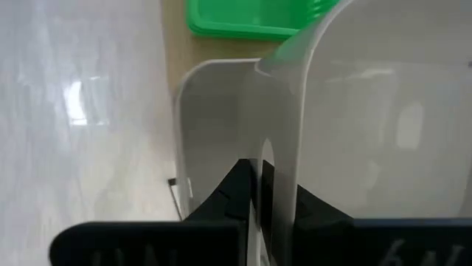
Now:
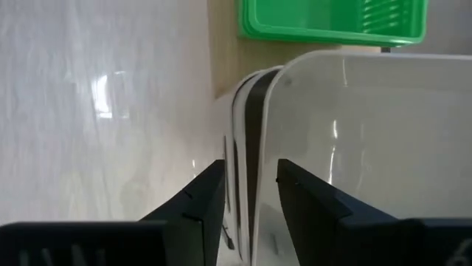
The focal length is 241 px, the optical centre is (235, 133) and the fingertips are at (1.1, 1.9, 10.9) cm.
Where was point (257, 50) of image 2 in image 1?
[212, 49]
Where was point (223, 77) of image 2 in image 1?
[179, 77]
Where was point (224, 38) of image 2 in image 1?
[180, 38]
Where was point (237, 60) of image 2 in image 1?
[191, 59]
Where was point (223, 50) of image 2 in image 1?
[180, 49]
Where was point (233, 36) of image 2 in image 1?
[187, 35]
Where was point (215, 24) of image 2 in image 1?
[171, 23]
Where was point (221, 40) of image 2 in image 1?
[177, 39]
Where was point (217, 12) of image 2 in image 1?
[172, 12]
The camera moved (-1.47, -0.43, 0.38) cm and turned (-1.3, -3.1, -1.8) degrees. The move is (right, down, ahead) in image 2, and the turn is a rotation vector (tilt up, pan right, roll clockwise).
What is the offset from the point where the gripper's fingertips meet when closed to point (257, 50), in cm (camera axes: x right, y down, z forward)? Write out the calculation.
Match in image 1: (212, 49)
Lens distortion: too large to triangulate
Depth by eye: about 23.5 cm
Right of the camera = (x - centre x) * depth / focal length = (257 - 235) * 23.5 / 241 = 2.1 cm
Down from the camera = (y - centre y) * depth / focal length = (50 - 133) * 23.5 / 241 = -8.1 cm
From the fingertips = (right, down, depth) - fingertips = (2.1, -8.1, 23.5) - (1.1, 1.9, 10.9) = (1.0, -10.0, 12.6) cm
Between the fingers? no
